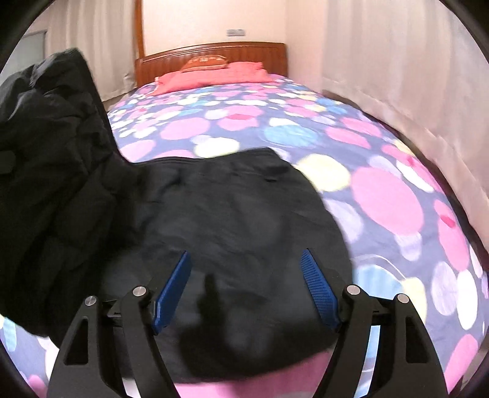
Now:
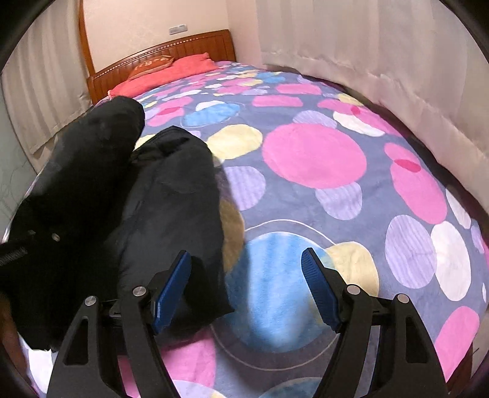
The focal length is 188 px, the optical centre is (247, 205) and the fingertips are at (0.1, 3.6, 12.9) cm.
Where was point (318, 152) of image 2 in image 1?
[392, 200]
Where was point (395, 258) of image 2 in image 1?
[436, 293]
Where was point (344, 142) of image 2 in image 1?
[408, 194]
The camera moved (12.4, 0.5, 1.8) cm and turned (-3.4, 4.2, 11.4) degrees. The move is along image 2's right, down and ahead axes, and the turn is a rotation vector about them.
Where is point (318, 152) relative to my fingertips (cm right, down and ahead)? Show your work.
Match in image 1: (392, 200)
Lens distortion: too large to triangulate
Depth by eye: about 25.6 cm
Right of the camera: about 10.6 cm
Down from the camera: about -7.9 cm
From the fingertips = (right, down, depth) - fingertips = (10.6, -7.9, 25.6) - (0.1, 3.6, 12.9) = (10.5, -11.5, 12.7) cm
Is that point where the fingertips would close? no
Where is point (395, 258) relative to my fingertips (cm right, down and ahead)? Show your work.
Match in image 1: (436, 293)
Lens distortion: too large to triangulate
Depth by eye: about 14.6 cm
Right of the camera: about 15.6 cm
Down from the camera: about 5.6 cm
From the fingertips = (right, down, depth) - fingertips = (15.6, 5.6, 14.6) - (0.1, 3.6, 12.9) = (15.5, 2.0, 1.7) cm
Is that point where the fingertips would close? no
